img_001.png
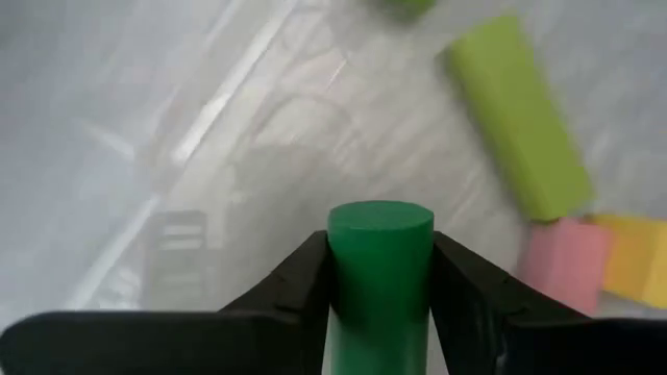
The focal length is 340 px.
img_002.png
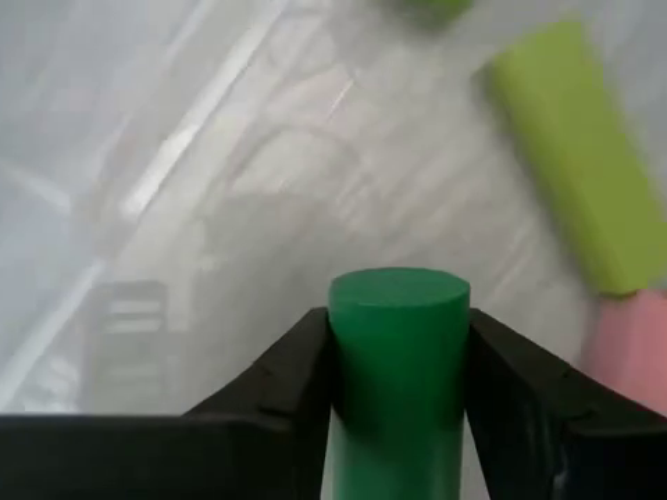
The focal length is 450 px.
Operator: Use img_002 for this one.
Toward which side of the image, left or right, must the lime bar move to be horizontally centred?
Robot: Left
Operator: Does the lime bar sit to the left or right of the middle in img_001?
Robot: Right
